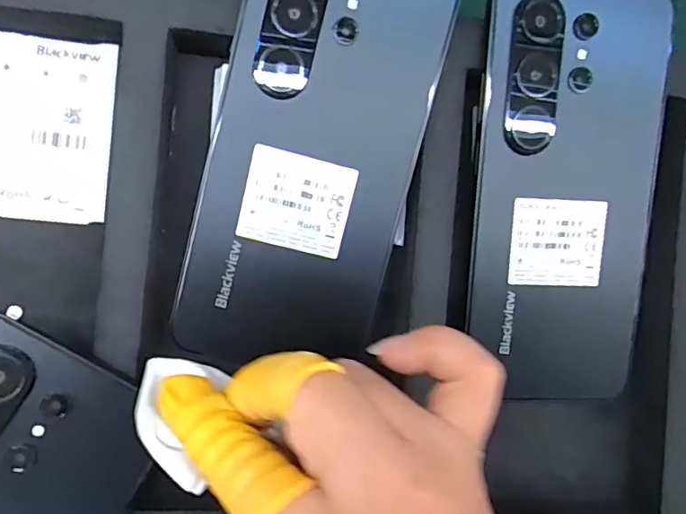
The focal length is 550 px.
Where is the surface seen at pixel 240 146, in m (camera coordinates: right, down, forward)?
(-0.039, -0.041, 0.207)

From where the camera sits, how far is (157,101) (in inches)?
8.13

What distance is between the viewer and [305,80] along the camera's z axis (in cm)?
20.8

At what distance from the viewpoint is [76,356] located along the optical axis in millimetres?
184

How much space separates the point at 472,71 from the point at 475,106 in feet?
0.047

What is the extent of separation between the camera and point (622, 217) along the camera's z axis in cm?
23.1

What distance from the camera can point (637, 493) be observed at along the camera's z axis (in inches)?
9.37

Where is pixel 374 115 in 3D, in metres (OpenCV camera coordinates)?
(0.012, -0.054, 0.213)

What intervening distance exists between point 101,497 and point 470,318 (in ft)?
0.507

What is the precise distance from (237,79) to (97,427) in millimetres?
134

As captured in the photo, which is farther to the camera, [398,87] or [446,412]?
[398,87]

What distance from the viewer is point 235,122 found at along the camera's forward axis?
0.206 metres

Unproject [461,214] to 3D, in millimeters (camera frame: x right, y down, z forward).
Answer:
(48, -17, 223)

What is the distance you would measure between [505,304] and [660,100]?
0.105 metres

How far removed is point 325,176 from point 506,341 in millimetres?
103

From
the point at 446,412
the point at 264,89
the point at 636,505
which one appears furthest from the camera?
the point at 636,505

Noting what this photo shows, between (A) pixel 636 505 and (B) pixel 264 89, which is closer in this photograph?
(B) pixel 264 89

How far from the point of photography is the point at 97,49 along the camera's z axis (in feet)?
0.734

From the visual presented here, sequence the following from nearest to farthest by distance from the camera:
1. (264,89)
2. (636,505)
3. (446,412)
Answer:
(446,412)
(264,89)
(636,505)

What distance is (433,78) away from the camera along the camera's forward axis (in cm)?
21.4

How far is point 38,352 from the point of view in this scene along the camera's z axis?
0.588ft

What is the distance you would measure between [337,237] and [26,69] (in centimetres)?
13.9
